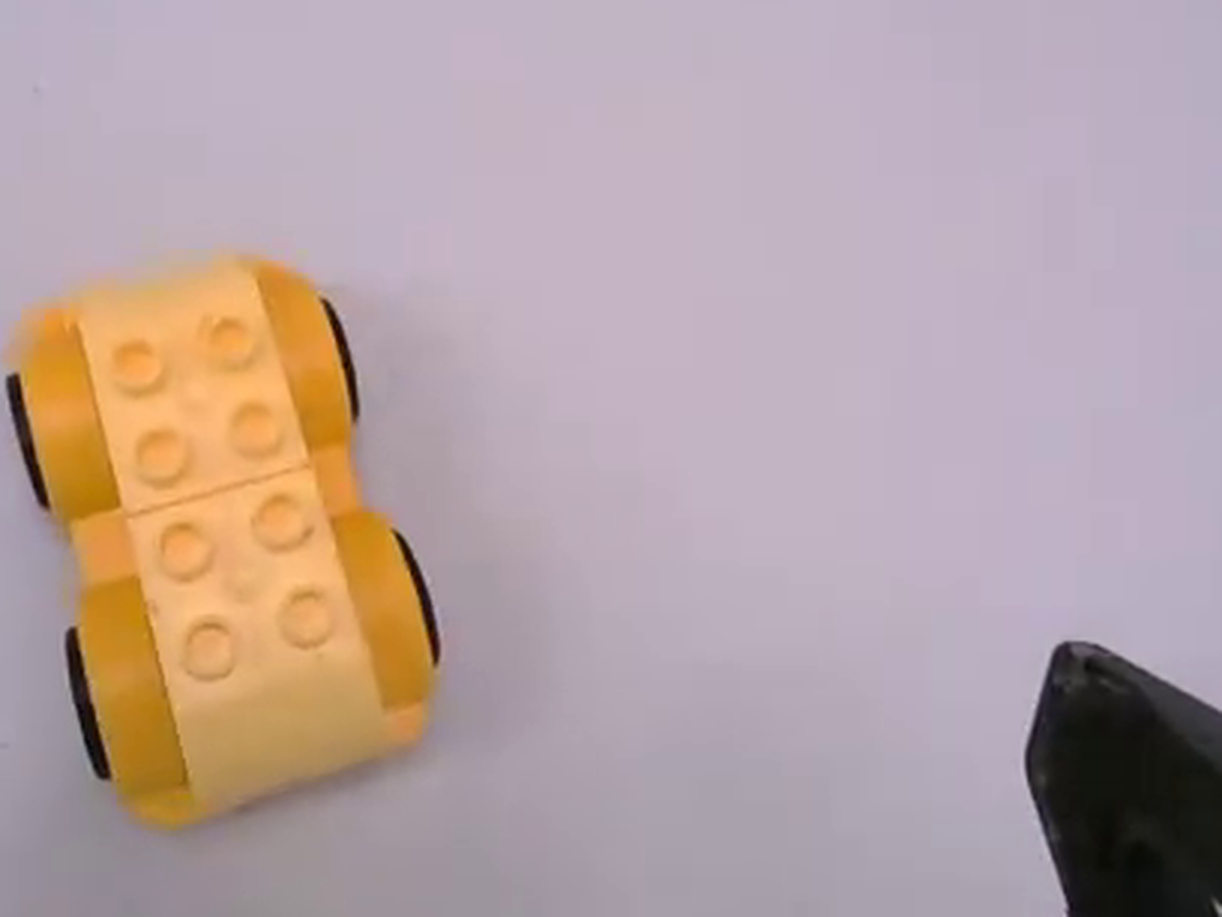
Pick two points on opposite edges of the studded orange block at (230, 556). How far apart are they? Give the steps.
True size: about 8.6 cm
Opposite edges: (167, 280), (283, 786)
Apparent size = sqrt((283 - 167)^2 + (786 - 280)^2) = 519 px
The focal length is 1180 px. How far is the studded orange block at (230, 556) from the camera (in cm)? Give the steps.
Depth = focal length * true size / apparent size = 1180 * 8.6 / 519 = 19.6 cm
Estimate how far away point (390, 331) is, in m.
0.251
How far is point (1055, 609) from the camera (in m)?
0.253
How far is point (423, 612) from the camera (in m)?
0.204
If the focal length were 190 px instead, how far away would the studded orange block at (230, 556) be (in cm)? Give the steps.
Depth = focal length * true size / apparent size = 190 * 8.6 / 519 = 3.1 cm
